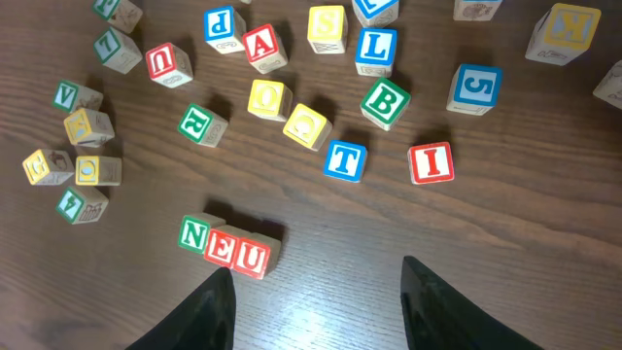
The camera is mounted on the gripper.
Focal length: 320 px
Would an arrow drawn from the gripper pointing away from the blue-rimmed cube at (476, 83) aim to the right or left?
left
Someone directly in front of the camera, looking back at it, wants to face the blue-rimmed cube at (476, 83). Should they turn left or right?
left
